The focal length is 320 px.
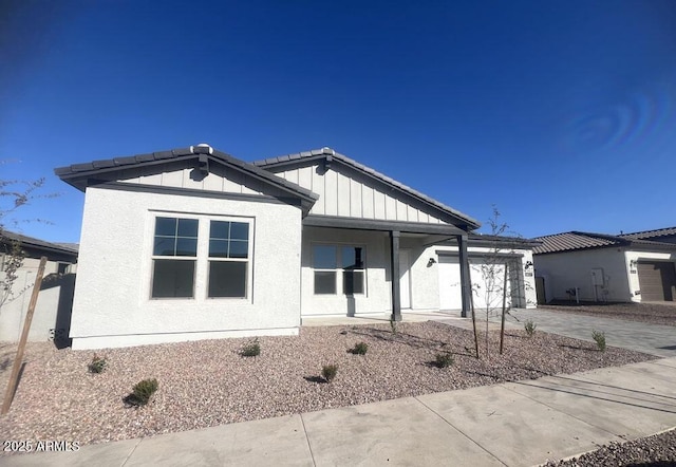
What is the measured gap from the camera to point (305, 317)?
10.8m

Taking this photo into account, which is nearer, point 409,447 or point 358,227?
point 409,447

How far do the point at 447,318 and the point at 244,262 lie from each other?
719cm

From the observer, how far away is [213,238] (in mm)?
7434

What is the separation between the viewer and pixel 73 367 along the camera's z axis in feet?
17.9

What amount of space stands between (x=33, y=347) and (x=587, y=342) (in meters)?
12.6

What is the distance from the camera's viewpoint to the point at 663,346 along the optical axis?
304 inches

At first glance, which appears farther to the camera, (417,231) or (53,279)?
(417,231)

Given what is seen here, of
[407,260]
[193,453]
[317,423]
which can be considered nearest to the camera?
[193,453]

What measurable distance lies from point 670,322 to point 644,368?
8.15 meters

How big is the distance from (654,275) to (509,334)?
16.6 metres

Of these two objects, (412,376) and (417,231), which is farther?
(417,231)

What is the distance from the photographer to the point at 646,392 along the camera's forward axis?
15.8 feet

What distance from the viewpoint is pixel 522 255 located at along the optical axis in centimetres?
1531

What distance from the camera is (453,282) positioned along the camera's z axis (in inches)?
552

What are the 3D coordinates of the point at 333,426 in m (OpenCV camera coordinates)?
(-0.06, 2.30, 3.77)

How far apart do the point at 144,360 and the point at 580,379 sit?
768 cm

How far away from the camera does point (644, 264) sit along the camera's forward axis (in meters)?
18.0

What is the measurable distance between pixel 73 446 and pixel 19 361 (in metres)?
1.64

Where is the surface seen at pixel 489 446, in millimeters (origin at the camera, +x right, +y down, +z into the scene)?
(1605, 2253, 3354)

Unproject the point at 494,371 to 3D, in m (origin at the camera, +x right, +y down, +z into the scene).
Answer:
(2.84, 2.50, 5.74)

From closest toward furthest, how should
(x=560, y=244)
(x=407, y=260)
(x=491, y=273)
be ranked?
(x=491, y=273), (x=407, y=260), (x=560, y=244)

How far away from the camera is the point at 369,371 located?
5602 millimetres
